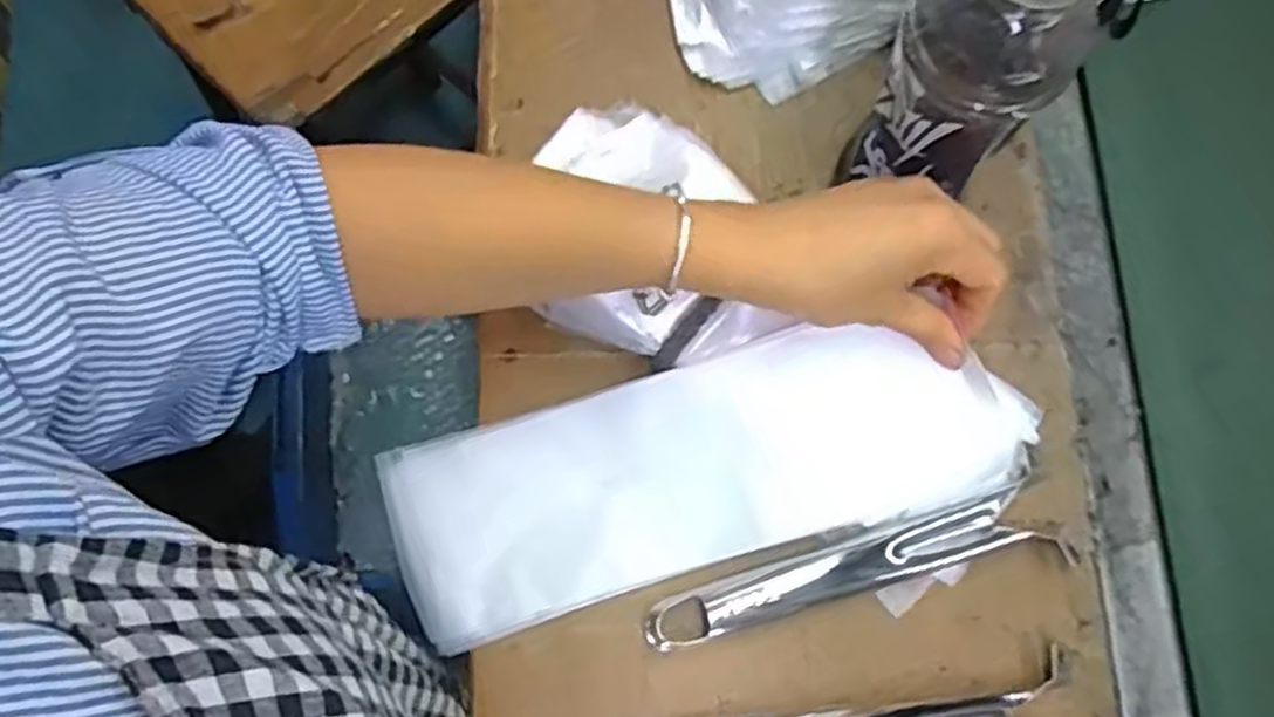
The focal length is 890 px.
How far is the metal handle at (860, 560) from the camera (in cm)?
44.1
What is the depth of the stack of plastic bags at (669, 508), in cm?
44.7
